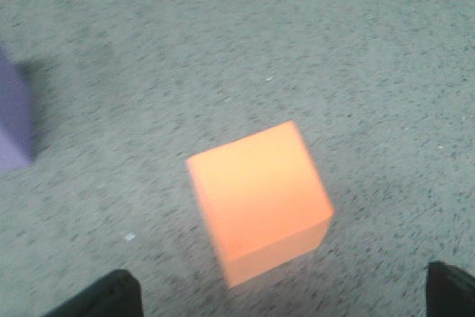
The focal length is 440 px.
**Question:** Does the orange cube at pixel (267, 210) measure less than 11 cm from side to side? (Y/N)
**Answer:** Y

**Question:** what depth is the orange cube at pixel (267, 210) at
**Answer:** 22.0 cm

